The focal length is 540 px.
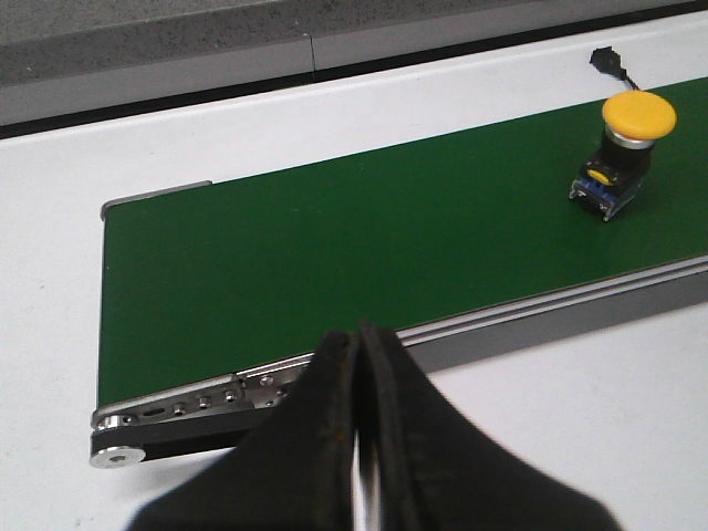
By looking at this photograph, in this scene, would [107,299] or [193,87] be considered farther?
[193,87]

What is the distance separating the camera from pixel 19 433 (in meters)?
0.360

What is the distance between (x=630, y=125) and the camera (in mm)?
296

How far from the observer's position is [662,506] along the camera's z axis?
0.312 m

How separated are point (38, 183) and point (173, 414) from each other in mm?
307

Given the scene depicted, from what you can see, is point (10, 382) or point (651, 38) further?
point (651, 38)

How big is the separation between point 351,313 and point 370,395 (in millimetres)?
222

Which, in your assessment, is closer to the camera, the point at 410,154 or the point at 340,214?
the point at 340,214

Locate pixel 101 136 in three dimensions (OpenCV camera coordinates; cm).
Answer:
(-24.6, -10.1, 53.0)

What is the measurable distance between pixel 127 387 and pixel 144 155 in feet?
0.897

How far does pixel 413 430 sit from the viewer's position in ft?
0.243

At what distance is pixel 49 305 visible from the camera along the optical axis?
41.7cm

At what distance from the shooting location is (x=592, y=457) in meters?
0.330

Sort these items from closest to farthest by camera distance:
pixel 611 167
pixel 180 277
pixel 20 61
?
pixel 611 167 → pixel 180 277 → pixel 20 61

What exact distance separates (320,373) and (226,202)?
11.90 inches

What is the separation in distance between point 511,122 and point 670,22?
0.319 metres

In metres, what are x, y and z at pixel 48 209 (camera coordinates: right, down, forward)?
(-0.267, -0.027, 0.476)

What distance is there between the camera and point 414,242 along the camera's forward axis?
1.150 ft

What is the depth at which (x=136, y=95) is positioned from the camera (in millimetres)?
540

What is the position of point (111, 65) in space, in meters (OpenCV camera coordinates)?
(-0.224, -0.161, 0.504)

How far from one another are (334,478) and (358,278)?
273 mm

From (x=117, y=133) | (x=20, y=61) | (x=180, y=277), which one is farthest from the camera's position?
(x=117, y=133)

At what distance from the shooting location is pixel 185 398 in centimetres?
30.0
